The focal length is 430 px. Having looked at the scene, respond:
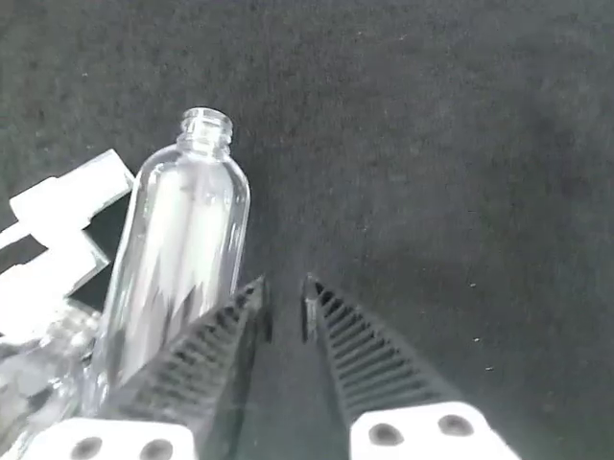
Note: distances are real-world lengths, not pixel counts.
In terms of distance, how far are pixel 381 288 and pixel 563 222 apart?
0.085 meters

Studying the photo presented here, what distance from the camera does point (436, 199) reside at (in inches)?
7.43

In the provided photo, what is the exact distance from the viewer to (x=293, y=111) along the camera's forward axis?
0.194 metres

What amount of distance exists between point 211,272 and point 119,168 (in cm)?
6.3

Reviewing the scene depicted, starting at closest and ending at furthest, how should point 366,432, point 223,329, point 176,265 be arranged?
point 366,432
point 223,329
point 176,265

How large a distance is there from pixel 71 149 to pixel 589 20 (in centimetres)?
24.6

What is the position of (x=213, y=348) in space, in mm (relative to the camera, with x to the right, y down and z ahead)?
(-20, 28, 99)

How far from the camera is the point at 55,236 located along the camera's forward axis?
167 mm

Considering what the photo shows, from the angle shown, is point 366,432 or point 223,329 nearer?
point 366,432

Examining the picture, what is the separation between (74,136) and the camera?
187 millimetres

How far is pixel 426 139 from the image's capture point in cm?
19.4

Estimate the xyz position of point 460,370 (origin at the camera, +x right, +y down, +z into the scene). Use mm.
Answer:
(64, 59, 176)

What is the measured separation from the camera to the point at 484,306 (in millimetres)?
181

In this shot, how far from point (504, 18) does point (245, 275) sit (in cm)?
17.0

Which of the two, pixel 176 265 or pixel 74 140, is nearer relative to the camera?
pixel 176 265

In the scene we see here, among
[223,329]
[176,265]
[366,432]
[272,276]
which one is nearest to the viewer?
[366,432]

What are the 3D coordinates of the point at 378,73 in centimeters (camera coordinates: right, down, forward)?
(3.5, -6.9, 19.9)

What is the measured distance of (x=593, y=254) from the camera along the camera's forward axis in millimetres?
187

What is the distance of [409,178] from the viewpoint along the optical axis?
0.623 ft

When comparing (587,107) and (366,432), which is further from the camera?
(587,107)

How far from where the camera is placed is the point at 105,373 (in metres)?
0.126

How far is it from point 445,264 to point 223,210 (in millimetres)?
97

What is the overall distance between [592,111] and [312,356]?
0.548 ft
